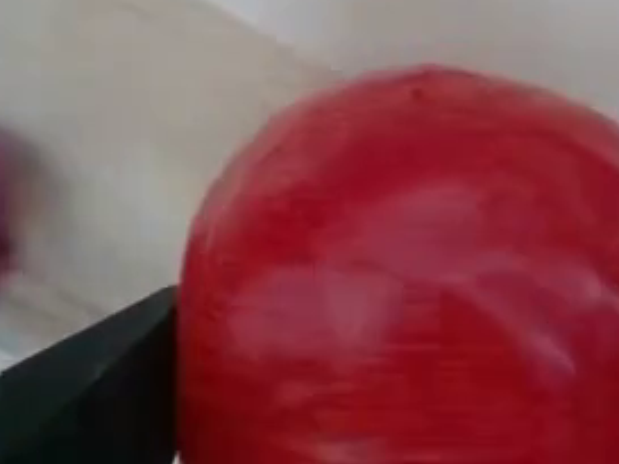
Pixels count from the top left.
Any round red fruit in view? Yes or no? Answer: Yes
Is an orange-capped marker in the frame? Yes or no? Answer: No
